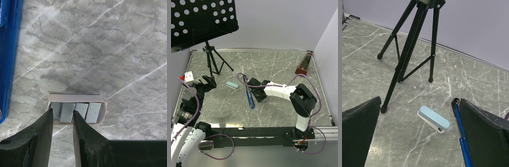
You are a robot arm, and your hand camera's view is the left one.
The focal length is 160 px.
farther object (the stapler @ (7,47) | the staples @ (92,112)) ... staples
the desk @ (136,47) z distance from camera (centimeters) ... 13.9
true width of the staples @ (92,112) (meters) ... 0.012
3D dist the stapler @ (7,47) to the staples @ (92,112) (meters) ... 0.097
